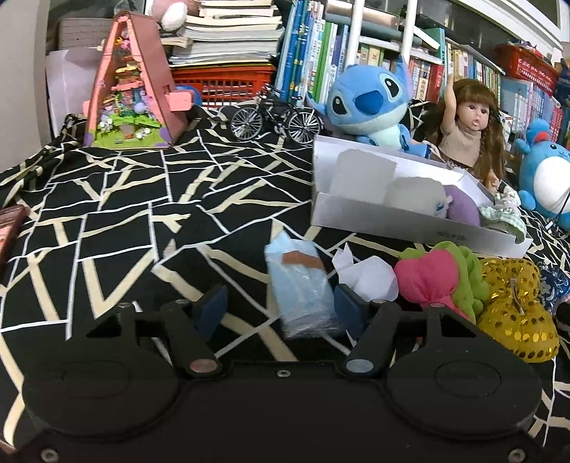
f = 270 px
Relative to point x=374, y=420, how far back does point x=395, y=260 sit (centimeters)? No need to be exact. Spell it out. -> Eighteen centimetres
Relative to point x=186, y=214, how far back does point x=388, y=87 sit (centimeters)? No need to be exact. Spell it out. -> Twelve centimetres
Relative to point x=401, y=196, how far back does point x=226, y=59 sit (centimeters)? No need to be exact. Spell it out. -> Fifteen centimetres
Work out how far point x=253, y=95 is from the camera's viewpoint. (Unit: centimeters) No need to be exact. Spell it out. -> Forty-seven centimetres
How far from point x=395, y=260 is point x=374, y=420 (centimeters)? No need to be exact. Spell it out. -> Twenty centimetres
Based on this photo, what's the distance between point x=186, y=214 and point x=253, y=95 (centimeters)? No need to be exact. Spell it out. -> Thirty-three centimetres
